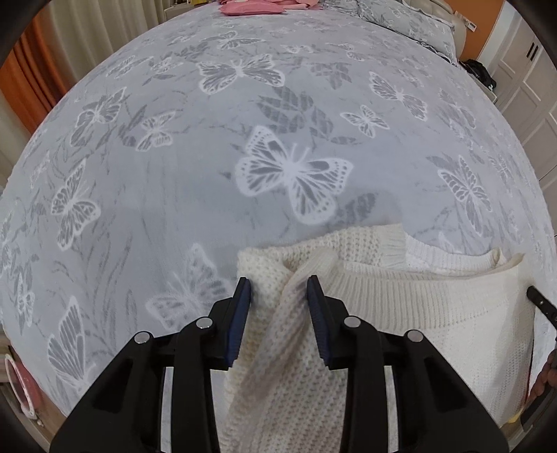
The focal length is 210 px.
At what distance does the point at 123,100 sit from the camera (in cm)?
22.9

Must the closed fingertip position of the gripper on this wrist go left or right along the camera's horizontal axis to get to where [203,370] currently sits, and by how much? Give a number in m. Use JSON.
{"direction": "left", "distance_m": 0.023}

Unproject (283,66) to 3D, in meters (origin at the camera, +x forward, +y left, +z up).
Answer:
(0.278, -0.009, 0.265)

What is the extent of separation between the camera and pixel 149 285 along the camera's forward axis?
0.464ft

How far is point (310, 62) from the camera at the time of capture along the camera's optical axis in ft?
0.966

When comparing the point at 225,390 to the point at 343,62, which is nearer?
the point at 225,390

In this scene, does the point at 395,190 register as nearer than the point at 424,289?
No

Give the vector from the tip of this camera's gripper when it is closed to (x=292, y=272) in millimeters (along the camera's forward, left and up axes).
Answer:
(8, -9, 5)

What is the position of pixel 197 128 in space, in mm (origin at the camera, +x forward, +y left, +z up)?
(205, 88, 109)

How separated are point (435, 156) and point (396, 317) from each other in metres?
0.230

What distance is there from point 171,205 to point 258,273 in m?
0.099

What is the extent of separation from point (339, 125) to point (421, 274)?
0.182 m

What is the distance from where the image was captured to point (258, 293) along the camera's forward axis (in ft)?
0.425

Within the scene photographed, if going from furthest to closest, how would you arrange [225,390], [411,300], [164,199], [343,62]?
[343,62], [164,199], [411,300], [225,390]

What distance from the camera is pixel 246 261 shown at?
138mm

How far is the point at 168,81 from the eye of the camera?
0.812ft

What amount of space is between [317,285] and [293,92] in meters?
0.252

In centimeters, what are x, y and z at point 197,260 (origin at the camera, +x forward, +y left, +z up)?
(15.3, 6.1, -2.5)

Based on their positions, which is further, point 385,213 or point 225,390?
point 385,213

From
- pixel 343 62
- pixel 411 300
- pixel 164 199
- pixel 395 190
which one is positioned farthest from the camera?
pixel 343 62

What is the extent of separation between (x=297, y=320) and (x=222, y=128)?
0.646 ft

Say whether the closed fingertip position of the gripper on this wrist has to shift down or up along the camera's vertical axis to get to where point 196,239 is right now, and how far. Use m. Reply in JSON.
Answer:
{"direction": "up", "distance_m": 0.025}

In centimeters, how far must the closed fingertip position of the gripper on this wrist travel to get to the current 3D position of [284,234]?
4.7

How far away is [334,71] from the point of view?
287 mm

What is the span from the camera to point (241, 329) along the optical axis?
8.7 cm

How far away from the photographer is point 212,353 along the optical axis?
0.063m

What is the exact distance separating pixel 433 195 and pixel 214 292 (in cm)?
24.5
